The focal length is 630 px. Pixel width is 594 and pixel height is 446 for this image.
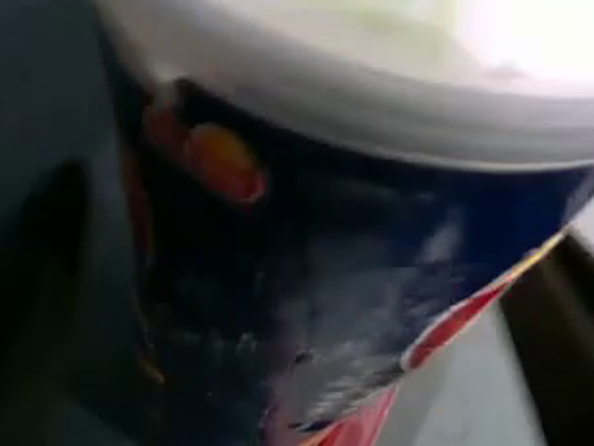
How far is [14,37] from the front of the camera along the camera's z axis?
30.9 centimetres

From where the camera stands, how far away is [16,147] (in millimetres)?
278

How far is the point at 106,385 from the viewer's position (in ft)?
0.77

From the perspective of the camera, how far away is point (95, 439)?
224 mm

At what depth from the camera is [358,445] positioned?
0.24m
